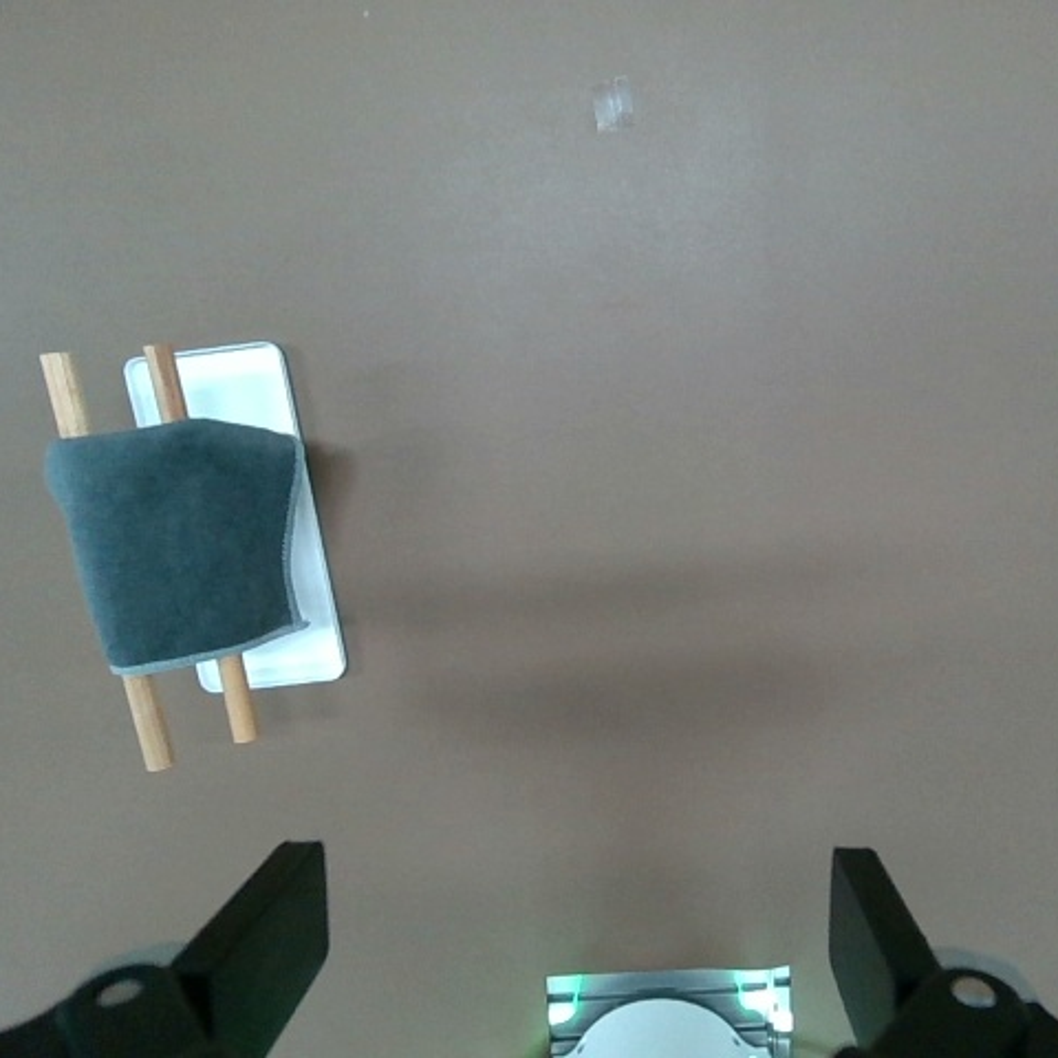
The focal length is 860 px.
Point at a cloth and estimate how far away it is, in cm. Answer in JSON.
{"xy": [177, 508], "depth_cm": 48.0}
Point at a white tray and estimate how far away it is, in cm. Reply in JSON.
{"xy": [236, 384], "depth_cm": 57.9}
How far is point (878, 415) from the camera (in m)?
0.587
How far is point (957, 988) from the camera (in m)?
0.104
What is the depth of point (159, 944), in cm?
67.9
